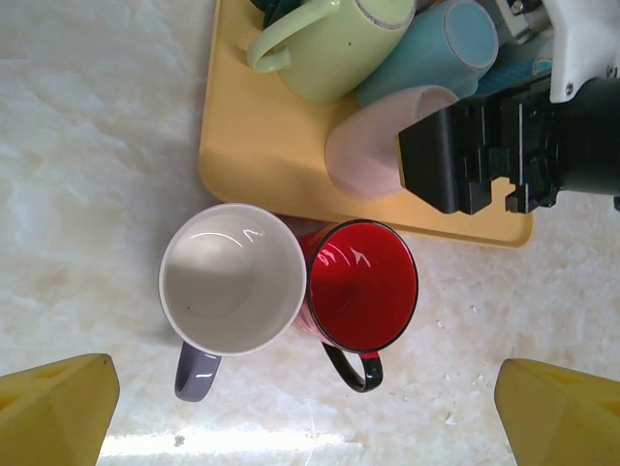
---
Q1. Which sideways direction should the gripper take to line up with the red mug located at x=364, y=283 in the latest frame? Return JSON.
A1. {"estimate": "right"}

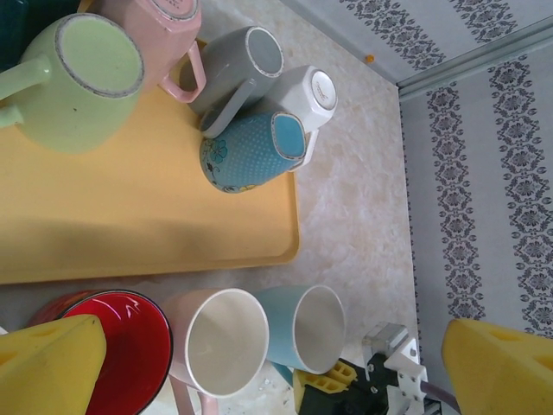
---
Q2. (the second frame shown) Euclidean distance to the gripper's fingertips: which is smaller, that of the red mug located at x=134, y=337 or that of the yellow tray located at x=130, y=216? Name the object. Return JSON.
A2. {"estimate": "red mug"}

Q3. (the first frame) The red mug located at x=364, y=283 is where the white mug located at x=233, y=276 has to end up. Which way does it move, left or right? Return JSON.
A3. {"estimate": "right"}

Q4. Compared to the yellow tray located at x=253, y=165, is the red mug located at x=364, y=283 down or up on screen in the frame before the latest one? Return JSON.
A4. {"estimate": "down"}

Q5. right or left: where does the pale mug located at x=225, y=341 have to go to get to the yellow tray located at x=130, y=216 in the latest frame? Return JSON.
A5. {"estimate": "left"}

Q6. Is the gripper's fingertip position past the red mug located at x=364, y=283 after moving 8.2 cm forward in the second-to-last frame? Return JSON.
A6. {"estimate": false}

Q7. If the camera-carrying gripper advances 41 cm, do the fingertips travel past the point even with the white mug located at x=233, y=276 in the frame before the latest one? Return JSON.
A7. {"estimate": true}

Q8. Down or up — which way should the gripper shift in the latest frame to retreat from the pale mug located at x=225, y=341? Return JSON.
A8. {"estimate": "up"}

